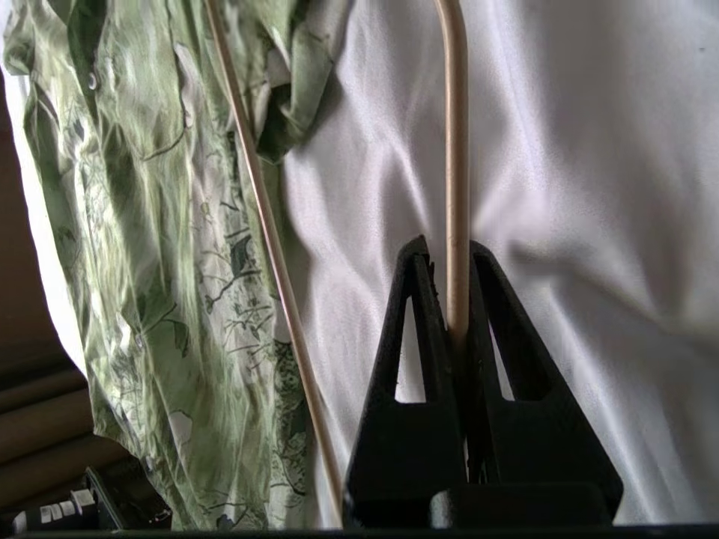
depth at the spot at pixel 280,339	9.4 in
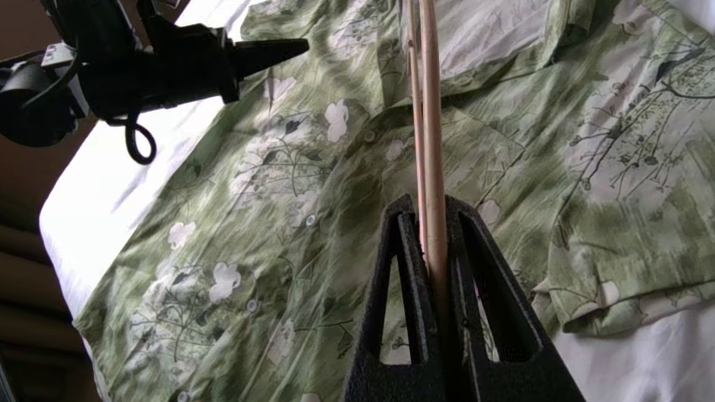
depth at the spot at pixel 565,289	12.9 in
